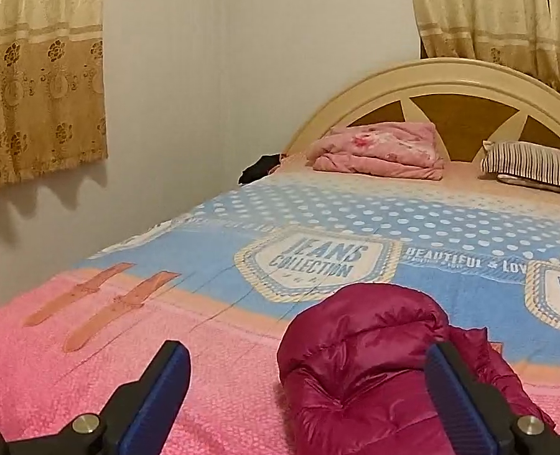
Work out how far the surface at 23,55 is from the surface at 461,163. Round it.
2.0 m.
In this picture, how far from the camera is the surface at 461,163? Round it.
1.7 m.
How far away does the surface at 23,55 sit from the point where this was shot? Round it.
1.1 m.
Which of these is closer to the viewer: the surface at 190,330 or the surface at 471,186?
The surface at 190,330.
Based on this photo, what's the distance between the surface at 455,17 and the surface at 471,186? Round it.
0.9 m.
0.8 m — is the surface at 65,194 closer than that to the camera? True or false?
False.
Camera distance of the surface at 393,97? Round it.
1.9 m.
